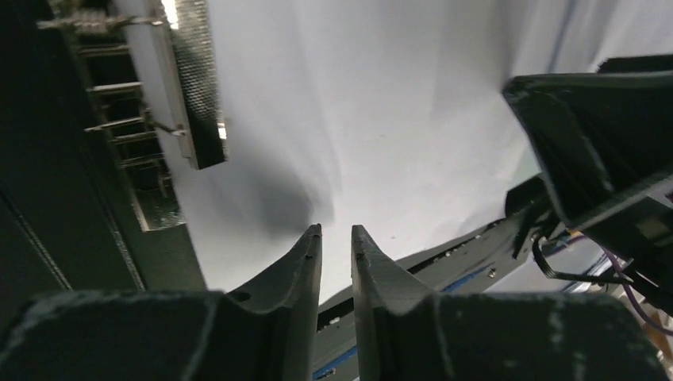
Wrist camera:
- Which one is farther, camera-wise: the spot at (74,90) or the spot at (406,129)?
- The spot at (406,129).
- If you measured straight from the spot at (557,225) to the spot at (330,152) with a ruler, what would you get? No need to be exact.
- 328 millimeters.
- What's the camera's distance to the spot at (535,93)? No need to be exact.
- 161 millimeters.
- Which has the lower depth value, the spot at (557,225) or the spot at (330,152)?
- The spot at (330,152).
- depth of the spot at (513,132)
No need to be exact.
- 210 millimeters.
